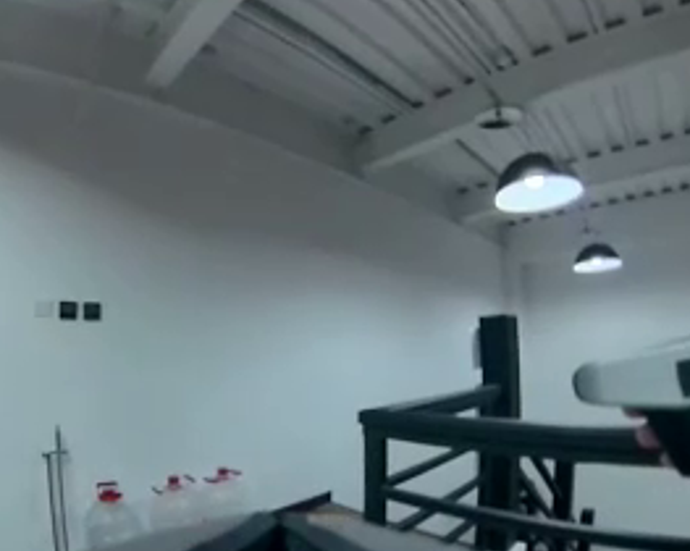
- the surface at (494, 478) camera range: 1.56 metres
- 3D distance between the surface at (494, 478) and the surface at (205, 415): 1.44 metres
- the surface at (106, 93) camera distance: 1.75 metres
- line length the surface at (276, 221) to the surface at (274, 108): 0.79 metres
